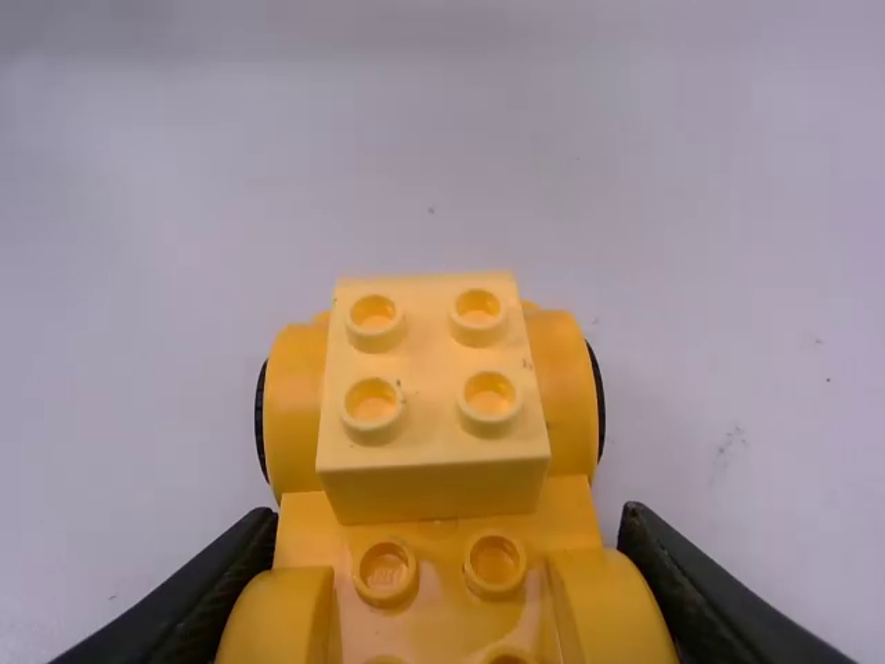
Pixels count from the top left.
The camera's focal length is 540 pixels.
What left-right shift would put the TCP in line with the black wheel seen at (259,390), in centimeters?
left by 3.4
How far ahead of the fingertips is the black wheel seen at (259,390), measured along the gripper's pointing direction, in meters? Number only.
0.012
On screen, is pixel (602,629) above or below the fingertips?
below
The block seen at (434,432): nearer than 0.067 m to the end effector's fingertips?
yes
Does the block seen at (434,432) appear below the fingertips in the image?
no
